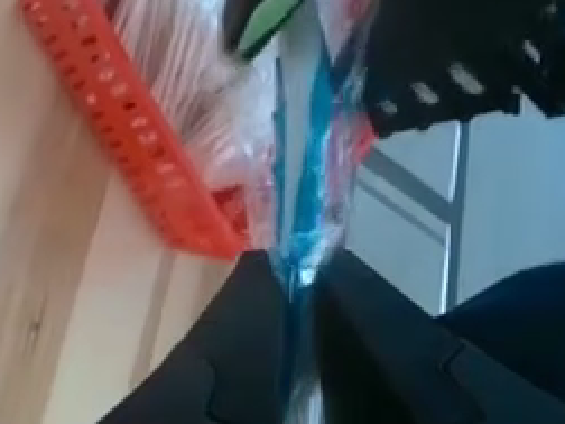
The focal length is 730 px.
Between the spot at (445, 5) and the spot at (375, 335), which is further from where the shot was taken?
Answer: the spot at (445, 5)
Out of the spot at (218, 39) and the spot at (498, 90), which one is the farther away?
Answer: the spot at (498, 90)
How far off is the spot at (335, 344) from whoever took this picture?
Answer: approximately 8.5 cm
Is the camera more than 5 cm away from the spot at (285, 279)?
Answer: yes
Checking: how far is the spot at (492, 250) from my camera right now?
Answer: approximately 231.0 cm
